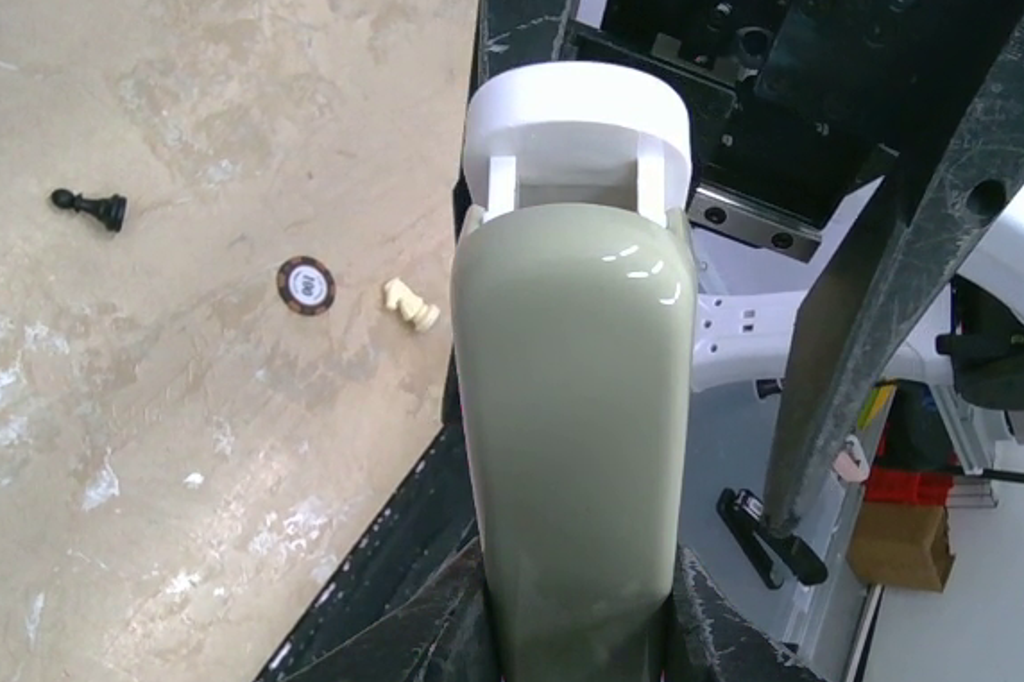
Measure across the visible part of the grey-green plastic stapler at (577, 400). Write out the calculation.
Actual size: about 2.6 cm
Opposite edges: (462, 400), (688, 400)
Size in pixels = 688 - 462 = 226 px
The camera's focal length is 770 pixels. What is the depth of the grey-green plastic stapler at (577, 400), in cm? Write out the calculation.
Distance = focal length * actual size / size in pixels = 770 * 2.6 / 226 = 8.9 cm
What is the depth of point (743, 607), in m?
0.875
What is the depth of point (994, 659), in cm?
260.1
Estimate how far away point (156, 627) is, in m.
0.430
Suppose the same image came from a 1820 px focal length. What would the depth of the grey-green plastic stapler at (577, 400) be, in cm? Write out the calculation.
Distance = focal length * actual size / size in pixels = 1820 * 2.6 / 226 = 20.9 cm
